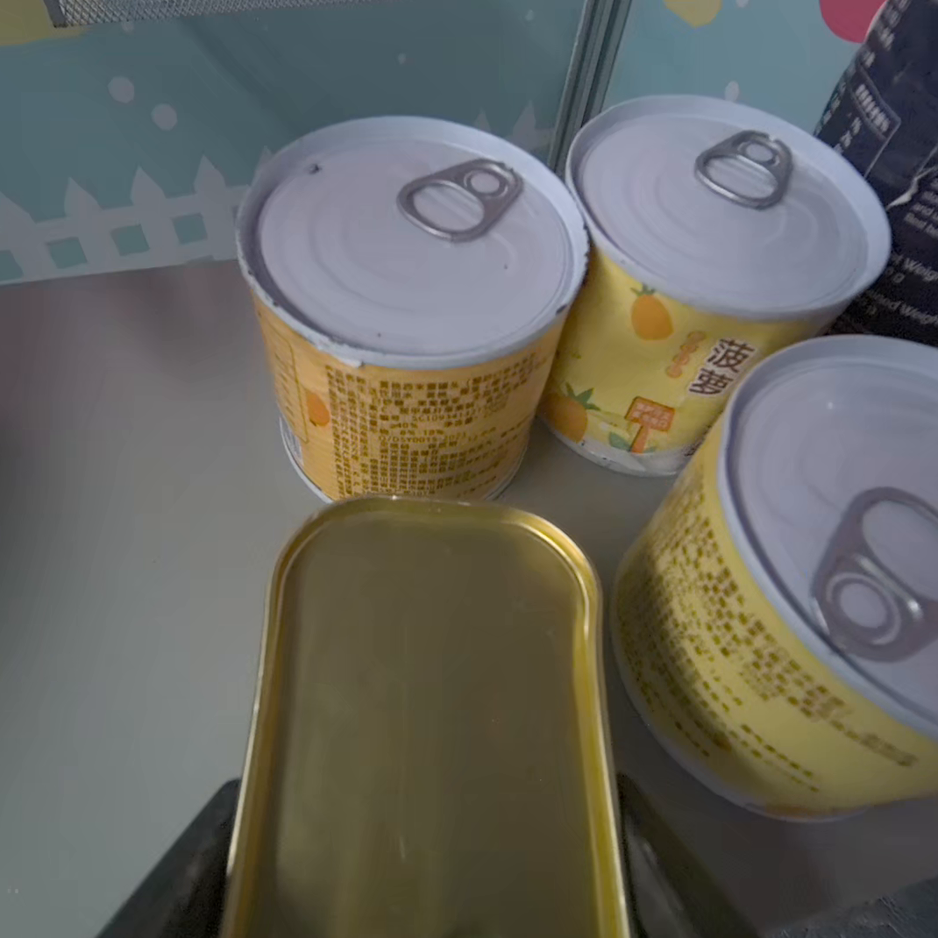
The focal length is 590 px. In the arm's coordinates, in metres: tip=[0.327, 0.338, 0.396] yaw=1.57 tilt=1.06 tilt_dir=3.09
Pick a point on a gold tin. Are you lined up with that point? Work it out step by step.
Gold tin: at (422, 873)
Where the gripper would land if lowered vertically: (422, 820)
Offset right in the picture ≈ -0.002 m
Offset up in the picture ≈ -0.007 m
Picture right, in the arm's axes = (cos(yaw), sin(yaw)) = (cos(1.57), sin(1.57)) = (0.001, 1.000)
Picture up, in the arm's axes = (-sin(yaw), cos(yaw)) = (-1.000, 0.001)
Move = offset right · picture right + offset up · picture up = -0.002 · (0.001, 1.000) + (-0.007) · (-1.000, 0.001) = (0.007, -0.002) m
Target = tip + move = (0.327, 0.338) + (0.007, -0.002) = (0.334, 0.336) m
Distance to move = √(0.007² + (-0.002)²) = 0.007 m
Lined up (within 0.02 m)? 0.007 < 0.02, so yes
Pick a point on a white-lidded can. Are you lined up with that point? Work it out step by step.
White-lidded can: at (410, 230)
Where the gripper would land if lowered vertically: (422, 820)
Offset right in the picture ≈ -0.005 m
Offset up in the picture ≈ 0.104 m
Picture right, in the arm's axes = (cos(yaw), sin(yaw)) = (cos(1.57), sin(1.57)) = (0.001, 1.000)
Picture up, in the arm's axes = (-sin(yaw), cos(yaw)) = (-1.000, 0.001)
Move = offset right · picture right + offset up · picture up = -0.005 · (0.001, 1.000) + 0.104 · (-1.000, 0.001) = (-0.104, -0.005) m
Target = tip + move = (0.327, 0.338) + (-0.104, -0.005) = (0.223, 0.333) m
Distance to move = √((-0.104)² + (-0.005)²) = 0.104 m
Lined up (within 0.02 m)? 0.104 ≥ 0.02, so no
